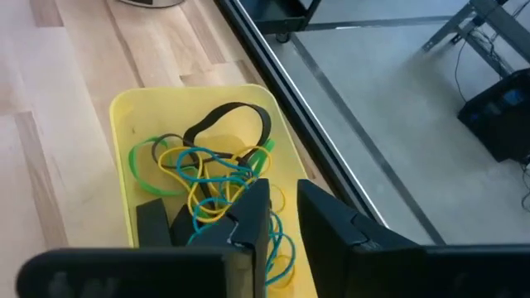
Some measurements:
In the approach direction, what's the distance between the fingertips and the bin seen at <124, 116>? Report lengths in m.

The bin seen at <124, 116> lies ahead of the gripper tips, along the gripper axis, by 0.091 m.

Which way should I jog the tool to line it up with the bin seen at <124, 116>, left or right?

The bin seen at <124, 116> is positioned to the gripper's left.

